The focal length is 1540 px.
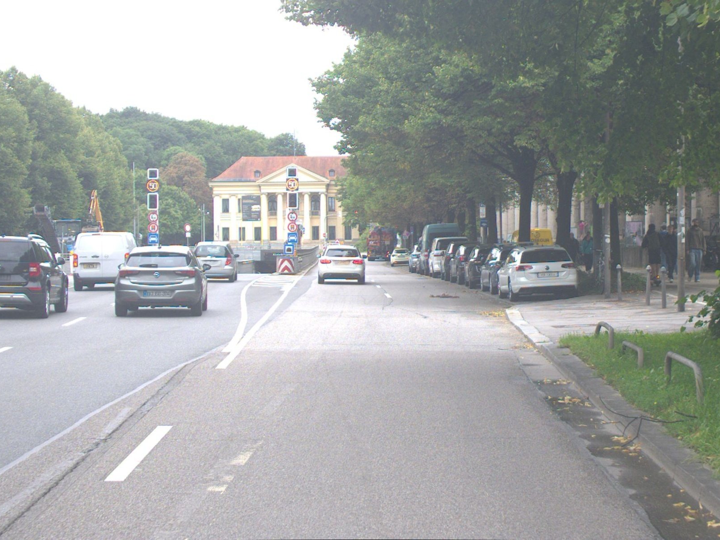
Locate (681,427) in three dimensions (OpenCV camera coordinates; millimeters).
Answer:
(2428, 1179, 11616)

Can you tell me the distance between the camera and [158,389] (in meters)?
16.0

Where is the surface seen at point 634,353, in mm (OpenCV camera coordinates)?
(3121, 939, 17528)

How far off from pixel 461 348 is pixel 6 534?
50.2 feet

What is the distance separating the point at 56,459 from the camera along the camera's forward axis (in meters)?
10.9

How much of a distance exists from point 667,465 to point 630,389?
4.53m

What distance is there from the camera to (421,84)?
40.9 meters

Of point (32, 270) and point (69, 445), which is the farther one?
point (32, 270)

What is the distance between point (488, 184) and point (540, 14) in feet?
164

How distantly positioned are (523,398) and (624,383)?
3.38 feet

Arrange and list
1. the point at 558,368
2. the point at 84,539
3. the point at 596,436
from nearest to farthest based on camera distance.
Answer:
the point at 84,539 < the point at 596,436 < the point at 558,368

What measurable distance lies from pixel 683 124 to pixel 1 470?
1186 centimetres

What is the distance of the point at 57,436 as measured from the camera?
12267 mm

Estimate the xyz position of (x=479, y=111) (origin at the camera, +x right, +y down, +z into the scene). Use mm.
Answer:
(2891, -3820, 37295)

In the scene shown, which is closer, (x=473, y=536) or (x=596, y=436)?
(x=473, y=536)

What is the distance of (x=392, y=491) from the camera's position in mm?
9641

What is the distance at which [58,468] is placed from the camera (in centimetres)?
1045

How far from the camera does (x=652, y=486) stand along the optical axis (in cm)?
1010

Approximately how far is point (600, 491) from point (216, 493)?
2.42m

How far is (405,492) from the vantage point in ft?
31.7

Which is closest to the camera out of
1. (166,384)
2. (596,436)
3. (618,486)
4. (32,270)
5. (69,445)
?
(618,486)

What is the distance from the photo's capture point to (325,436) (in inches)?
481

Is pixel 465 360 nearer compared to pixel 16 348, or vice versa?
pixel 465 360
